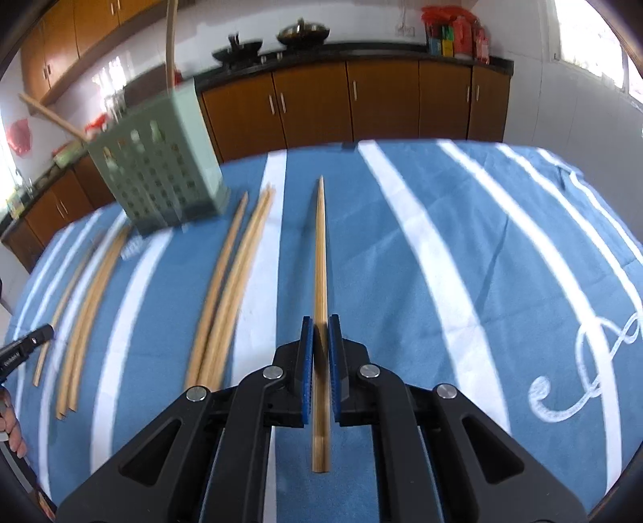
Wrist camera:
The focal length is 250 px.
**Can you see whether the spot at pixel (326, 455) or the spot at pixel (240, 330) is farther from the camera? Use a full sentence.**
Out of the spot at pixel (326, 455) and the spot at pixel (240, 330), the one further from the camera is the spot at pixel (240, 330).

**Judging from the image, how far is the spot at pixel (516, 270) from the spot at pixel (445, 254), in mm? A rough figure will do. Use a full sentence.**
Measured point to point, the spot at pixel (516, 270) and the spot at pixel (445, 254) are 66 mm apart.

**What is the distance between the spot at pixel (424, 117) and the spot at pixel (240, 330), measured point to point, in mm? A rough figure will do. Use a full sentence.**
The straight-line distance between the spot at pixel (424, 117) and the spot at pixel (240, 330) is 1531 mm.

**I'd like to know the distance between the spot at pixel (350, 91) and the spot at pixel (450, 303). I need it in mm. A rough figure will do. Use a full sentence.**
The distance from the spot at pixel (350, 91) to the spot at pixel (450, 303) is 1306 mm.

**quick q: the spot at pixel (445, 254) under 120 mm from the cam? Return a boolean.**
False

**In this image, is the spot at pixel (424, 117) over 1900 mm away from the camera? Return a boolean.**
False

